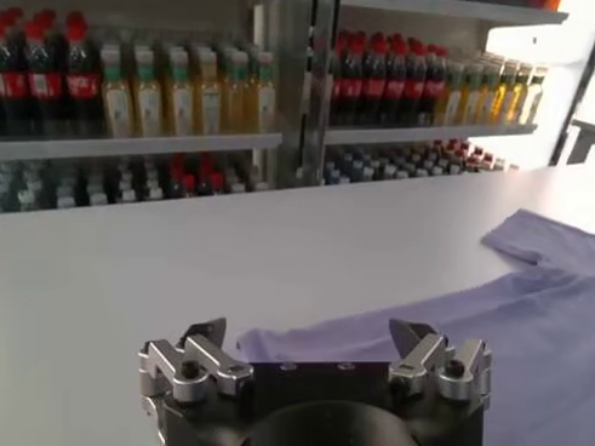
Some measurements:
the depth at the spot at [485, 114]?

Estimated at 135.3 centimeters.

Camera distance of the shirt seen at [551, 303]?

About 39.4 centimeters.

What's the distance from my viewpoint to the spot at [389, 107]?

Roughly 120.4 centimeters.

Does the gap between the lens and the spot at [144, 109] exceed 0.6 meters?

yes

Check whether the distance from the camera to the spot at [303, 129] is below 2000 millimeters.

yes

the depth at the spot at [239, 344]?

Looks like 30.2 centimeters.

